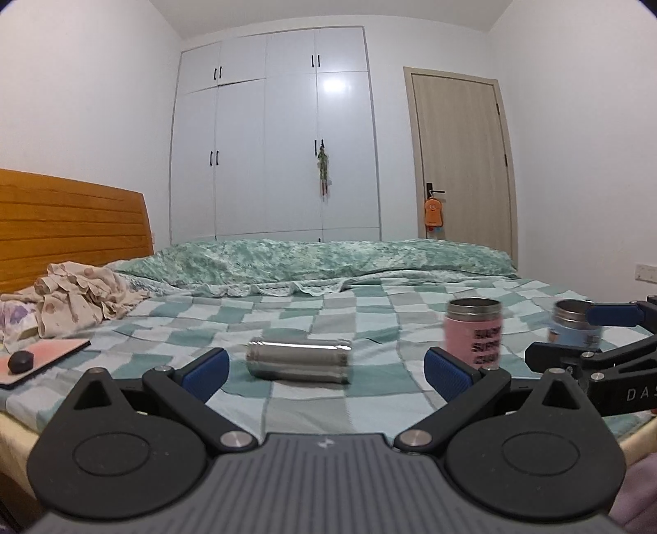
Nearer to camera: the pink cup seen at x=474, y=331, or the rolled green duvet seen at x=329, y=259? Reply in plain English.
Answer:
Of the pink cup seen at x=474, y=331 and the rolled green duvet seen at x=329, y=259, the shallower in depth is the pink cup.
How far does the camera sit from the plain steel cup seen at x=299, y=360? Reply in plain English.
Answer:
The distance between the camera and the plain steel cup seen at x=299, y=360 comes out to 1.4 feet.
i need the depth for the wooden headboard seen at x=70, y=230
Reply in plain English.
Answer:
Measured from the camera, the wooden headboard seen at x=70, y=230 is 3.6 feet away.
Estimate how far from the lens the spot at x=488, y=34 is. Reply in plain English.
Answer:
The camera sees the spot at x=488, y=34 at a depth of 6.6 feet.
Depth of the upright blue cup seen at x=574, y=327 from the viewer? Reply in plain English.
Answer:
The depth of the upright blue cup seen at x=574, y=327 is 0.9 feet.
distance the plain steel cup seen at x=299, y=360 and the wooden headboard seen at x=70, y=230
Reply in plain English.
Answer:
Measured point to point, the plain steel cup seen at x=299, y=360 and the wooden headboard seen at x=70, y=230 are 4.7 feet apart.
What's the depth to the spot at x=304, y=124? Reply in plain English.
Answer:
From where the picture was taken, the spot at x=304, y=124 is about 7.2 feet away.
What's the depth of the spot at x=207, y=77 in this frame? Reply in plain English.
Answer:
The spot at x=207, y=77 sits 7.0 feet from the camera.
